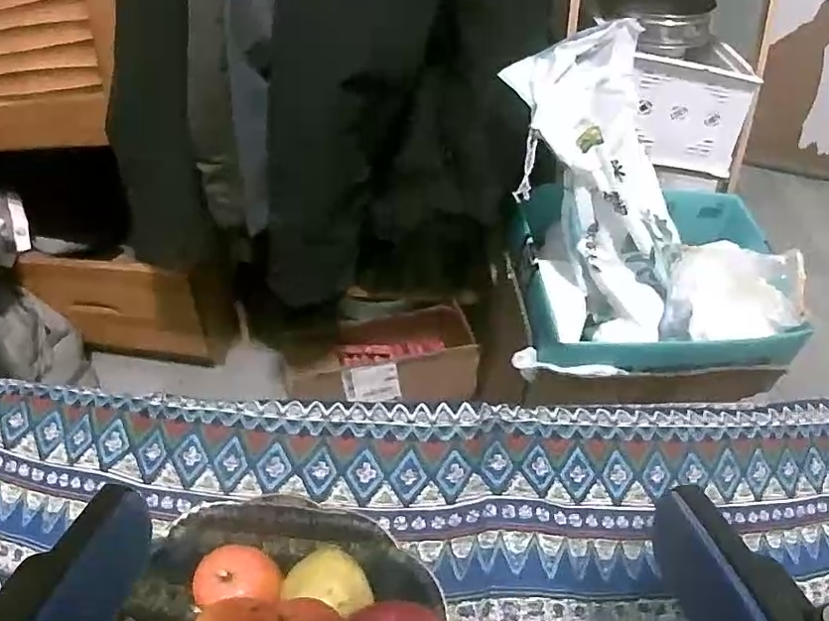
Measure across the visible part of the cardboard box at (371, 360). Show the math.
Physical span ≈ 28.8 cm
Edges: (284, 368), (478, 351)
Apparent span = √((478 − 284)² + (368 − 351)²) = 195 px
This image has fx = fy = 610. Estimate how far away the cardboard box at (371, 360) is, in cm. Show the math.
Depth = focal length × physical span ÷ apparent span = 610 × 28.8 ÷ 195 = 90.1 cm
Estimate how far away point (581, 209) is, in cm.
62.1
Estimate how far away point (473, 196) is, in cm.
68.0
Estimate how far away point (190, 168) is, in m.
0.630
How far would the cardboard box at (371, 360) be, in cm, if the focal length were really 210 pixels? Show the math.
Depth = focal length × physical span ÷ apparent span = 210 × 28.8 ÷ 195 = 31.0 cm
